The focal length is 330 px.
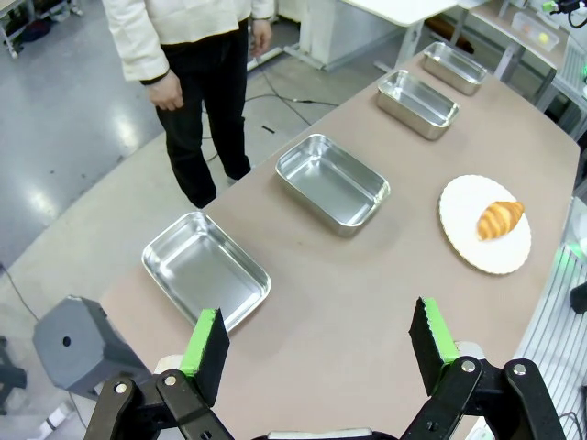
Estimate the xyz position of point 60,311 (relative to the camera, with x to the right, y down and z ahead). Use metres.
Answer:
(-0.776, 0.287, 0.890)

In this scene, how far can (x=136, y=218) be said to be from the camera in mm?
1585

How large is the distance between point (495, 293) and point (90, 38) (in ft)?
11.92

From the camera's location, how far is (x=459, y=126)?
2.383 feet

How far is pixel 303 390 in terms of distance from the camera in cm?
44.4

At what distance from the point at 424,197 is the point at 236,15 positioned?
674 mm

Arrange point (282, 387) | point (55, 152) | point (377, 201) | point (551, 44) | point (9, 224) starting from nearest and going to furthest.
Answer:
1. point (282, 387)
2. point (377, 201)
3. point (551, 44)
4. point (9, 224)
5. point (55, 152)

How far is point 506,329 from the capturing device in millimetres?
494

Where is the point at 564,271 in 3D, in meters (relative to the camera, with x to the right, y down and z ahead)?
(0.758, 0.131, 0.702)

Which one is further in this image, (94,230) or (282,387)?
(94,230)

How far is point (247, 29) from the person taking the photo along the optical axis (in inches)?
36.14

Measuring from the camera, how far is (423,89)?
28.66 inches

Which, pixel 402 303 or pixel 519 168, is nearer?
pixel 402 303

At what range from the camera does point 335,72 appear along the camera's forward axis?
2173 mm

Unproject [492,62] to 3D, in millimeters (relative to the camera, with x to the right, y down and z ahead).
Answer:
(1909, -1551, 2511)

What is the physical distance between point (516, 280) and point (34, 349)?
6.299 ft

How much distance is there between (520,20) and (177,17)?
1.68 metres

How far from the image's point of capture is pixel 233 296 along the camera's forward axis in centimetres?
50.6

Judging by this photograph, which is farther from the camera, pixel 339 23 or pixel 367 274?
pixel 339 23

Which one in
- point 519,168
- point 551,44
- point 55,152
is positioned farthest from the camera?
point 55,152

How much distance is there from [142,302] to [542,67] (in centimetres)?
381.5

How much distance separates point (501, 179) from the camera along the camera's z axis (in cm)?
65.5

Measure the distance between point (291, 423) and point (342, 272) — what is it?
25.2cm
